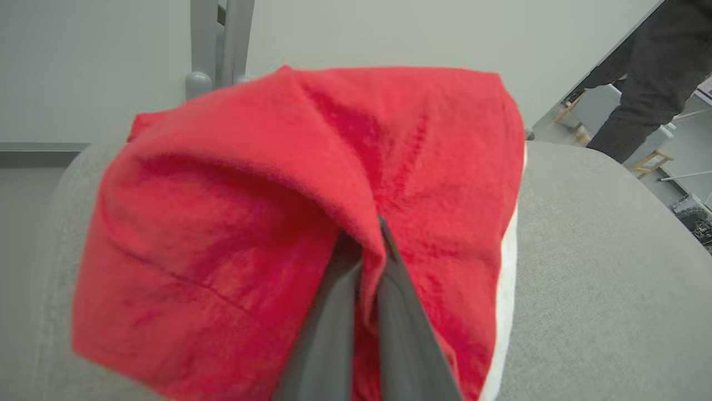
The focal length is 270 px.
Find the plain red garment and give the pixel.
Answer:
(250, 195)

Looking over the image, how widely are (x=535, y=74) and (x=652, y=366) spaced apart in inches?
28.96

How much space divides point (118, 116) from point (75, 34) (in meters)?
0.132

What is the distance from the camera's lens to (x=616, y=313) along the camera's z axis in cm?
20.8

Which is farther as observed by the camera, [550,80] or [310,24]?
[550,80]

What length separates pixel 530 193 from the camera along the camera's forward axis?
0.924ft

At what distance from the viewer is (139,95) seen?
1.426 feet

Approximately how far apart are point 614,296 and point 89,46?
0.689 m

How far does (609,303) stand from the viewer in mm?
213

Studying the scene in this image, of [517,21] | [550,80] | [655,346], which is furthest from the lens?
[550,80]

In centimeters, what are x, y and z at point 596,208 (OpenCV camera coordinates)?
(28.5, -1.7, 31.2)

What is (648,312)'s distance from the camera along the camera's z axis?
0.220 meters

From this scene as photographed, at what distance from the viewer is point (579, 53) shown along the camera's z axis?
662mm

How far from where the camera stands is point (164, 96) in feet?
1.478

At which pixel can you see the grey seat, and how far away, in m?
(589, 257), 0.245 m

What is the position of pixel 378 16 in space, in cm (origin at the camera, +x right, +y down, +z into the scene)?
(3.8, -35.6, 46.0)

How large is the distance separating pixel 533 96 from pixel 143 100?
0.916 meters

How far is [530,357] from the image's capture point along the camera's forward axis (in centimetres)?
16.0

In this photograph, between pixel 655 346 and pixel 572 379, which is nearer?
pixel 572 379
